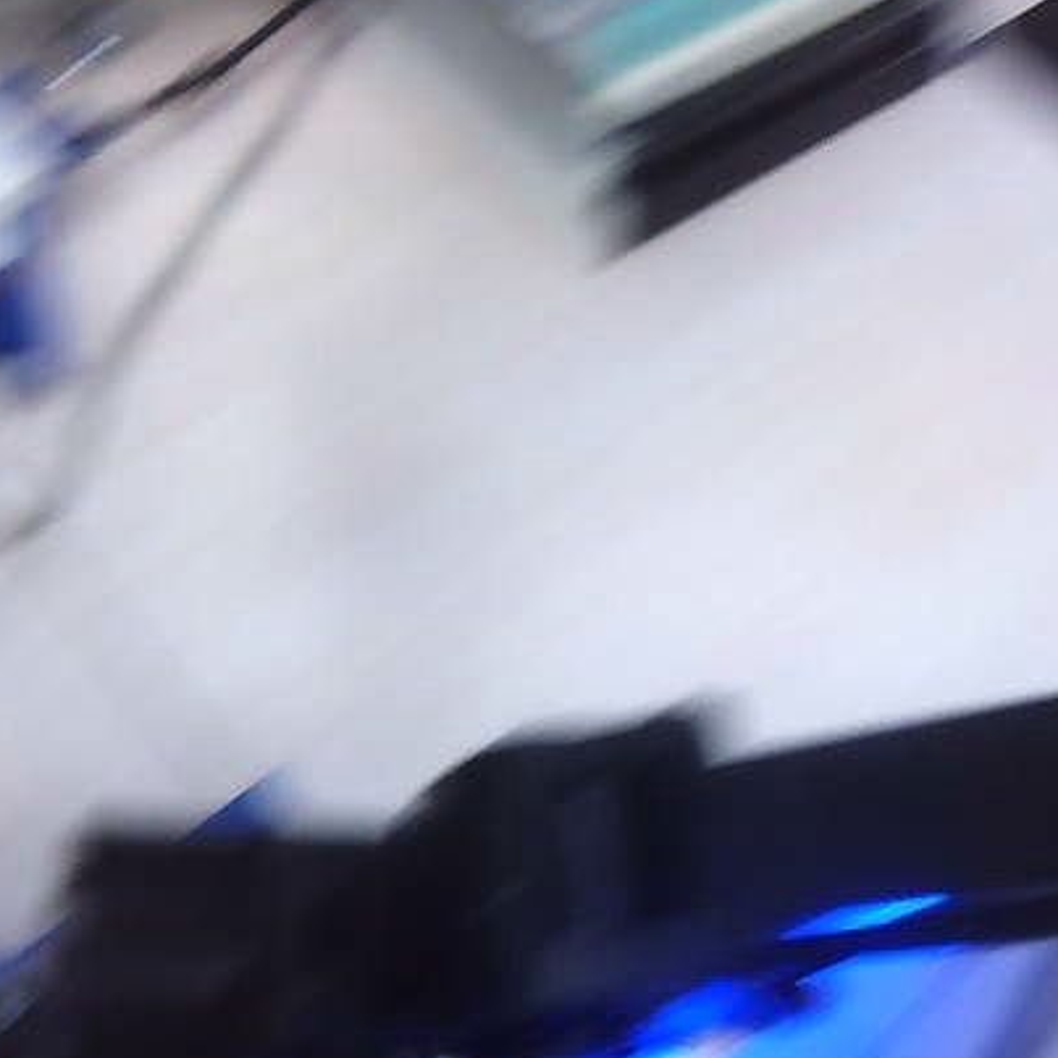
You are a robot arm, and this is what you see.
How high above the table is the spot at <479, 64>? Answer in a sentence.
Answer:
Measured up from the table, the spot at <479, 64> is at 3.5 cm.
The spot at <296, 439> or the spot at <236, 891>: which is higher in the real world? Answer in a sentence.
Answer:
Of the spot at <296, 439> and the spot at <236, 891>, the spot at <236, 891> is higher.
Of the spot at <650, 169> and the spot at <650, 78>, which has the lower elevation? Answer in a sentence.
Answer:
The one that's lower is the spot at <650, 169>.
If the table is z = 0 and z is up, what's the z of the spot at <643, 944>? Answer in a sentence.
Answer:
Relative to the table, the height of the spot at <643, 944> is 26.9 cm.
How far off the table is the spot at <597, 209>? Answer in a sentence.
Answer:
The spot at <597, 209> is 1.9 cm above the table.
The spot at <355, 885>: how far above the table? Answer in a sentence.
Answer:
Measured up from the table, the spot at <355, 885> is at 22.2 cm.
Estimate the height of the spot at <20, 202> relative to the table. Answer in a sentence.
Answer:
The spot at <20, 202> is 2.8 cm above the table.
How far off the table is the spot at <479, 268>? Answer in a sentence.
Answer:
The spot at <479, 268> is 0.0 cm above the table.
